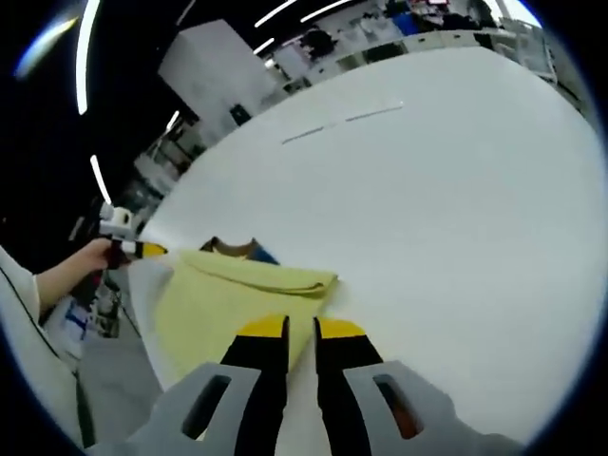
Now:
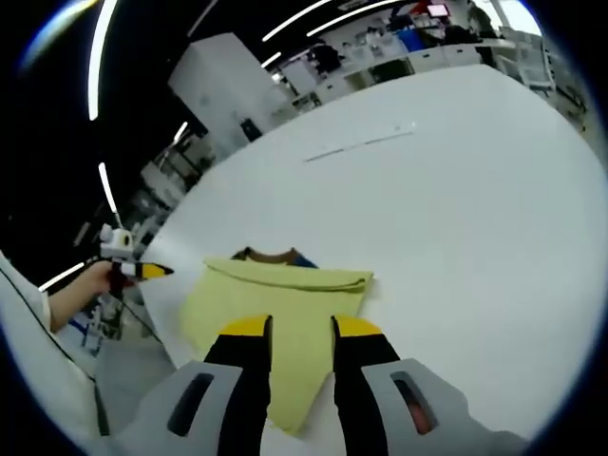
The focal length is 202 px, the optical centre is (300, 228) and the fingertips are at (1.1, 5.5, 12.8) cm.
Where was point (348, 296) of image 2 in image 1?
[305, 301]
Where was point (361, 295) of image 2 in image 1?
[320, 301]
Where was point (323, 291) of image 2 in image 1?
[281, 293]
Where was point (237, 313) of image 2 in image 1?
[200, 311]
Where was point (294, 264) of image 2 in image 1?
[255, 259]
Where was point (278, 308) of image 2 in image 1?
[239, 306]
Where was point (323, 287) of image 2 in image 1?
[282, 288]
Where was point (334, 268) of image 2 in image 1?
[296, 266]
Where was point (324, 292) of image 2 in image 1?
[282, 294]
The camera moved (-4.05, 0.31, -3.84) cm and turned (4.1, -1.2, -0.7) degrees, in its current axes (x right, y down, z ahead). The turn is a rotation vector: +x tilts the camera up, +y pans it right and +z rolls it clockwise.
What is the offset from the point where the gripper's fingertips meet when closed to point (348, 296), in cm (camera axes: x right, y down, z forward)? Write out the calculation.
Match in image 1: (305, 301)
Lens distortion: small
With the camera's turn undone = (305, 301) rotated by (-4.1, 1.2, 0.7) degrees = (308, 318)
Shift in x = 308 - 348 = -40 px
Pixels from centre = 308 - 300 = 8 px
Depth = (focal length * move right - pixels from centre * move ahead) / shift = (202 * (-4.05) - 8 * (-3.84)) / (-40) = (-818.1 - (-30.72)) / (-40) = -787.38 / (-40) = 19.7 cm
Right of the camera: about 4.9 cm
Down from the camera: about 7.1 cm
From the fingertips = (right, down, depth) - fingertips = (4.9, 7.1, 19.7) - (1.1, 5.5, 12.8) = (3.8, 1.6, 6.9) cm
Between the fingers? no
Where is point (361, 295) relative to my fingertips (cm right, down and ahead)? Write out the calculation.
Match in image 1: (320, 301)
Lens distortion: too large to triangulate
Estimated depth: about 18.9 cm
Right of the camera: about 6.1 cm
Down from the camera: about 6.8 cm
From the fingertips = (right, down, depth) - fingertips = (6.1, 6.8, 18.9) - (1.1, 5.5, 12.8) = (5.0, 1.3, 6.1) cm
Between the fingers? no
